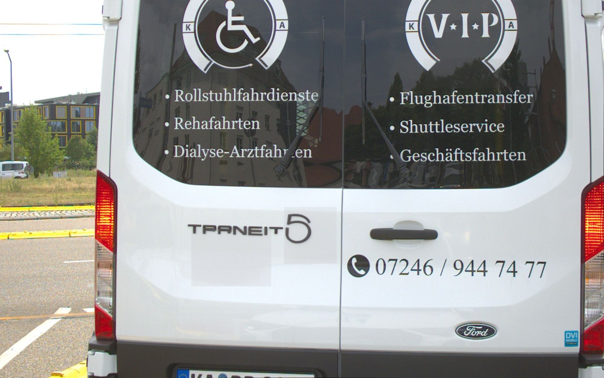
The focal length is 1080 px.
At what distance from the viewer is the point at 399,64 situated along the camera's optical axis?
3.79m

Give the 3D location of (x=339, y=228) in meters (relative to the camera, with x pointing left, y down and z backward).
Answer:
(-0.14, 0.15, -3.83)

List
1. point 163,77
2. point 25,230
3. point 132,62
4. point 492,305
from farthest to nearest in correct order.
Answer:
point 25,230
point 163,77
point 132,62
point 492,305

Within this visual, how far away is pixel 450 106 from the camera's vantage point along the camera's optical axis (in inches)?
149

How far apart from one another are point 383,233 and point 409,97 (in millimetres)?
484

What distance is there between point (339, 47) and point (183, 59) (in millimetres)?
636

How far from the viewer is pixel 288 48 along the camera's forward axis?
12.8ft

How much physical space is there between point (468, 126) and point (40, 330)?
6390mm

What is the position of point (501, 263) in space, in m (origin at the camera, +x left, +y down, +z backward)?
(-0.71, 0.27, -3.79)

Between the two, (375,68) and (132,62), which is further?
(132,62)

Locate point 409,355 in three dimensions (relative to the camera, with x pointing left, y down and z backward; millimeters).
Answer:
(-384, 591, -3774)

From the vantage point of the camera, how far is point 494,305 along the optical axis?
3.77 m

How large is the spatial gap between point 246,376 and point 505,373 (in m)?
0.90

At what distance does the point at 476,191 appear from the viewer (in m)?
3.75

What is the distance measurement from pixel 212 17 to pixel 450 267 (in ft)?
4.04

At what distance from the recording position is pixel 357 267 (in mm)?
3829

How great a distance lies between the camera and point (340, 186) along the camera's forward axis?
150 inches

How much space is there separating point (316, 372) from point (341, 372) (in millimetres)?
90

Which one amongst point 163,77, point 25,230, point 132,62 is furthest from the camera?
point 25,230

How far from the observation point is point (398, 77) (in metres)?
3.82

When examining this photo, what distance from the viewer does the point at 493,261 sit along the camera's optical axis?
3.74 meters

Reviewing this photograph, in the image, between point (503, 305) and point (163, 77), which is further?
point (163, 77)

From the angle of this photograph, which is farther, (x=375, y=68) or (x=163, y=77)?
(x=163, y=77)
